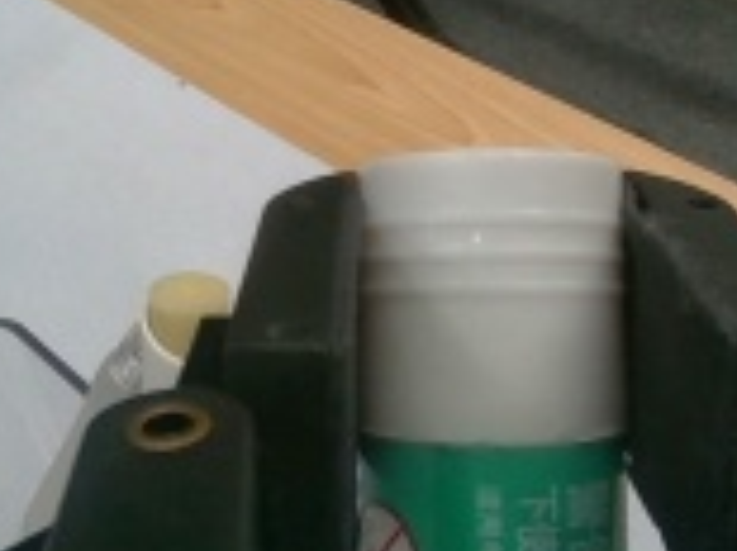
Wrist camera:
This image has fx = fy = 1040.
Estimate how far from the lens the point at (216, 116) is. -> 37.1 cm
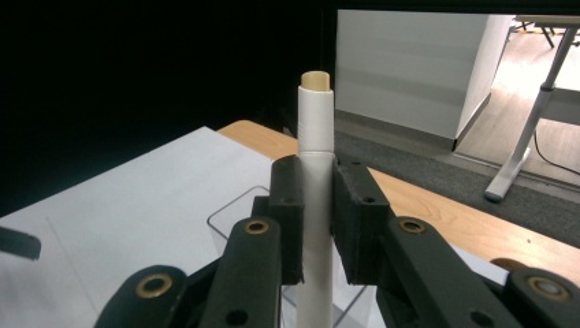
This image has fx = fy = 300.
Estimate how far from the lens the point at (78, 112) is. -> 85.1 cm
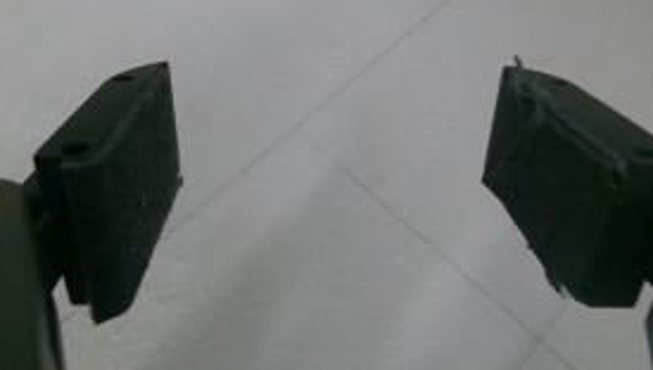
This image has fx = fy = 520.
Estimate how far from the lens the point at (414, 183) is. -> 16.1 cm
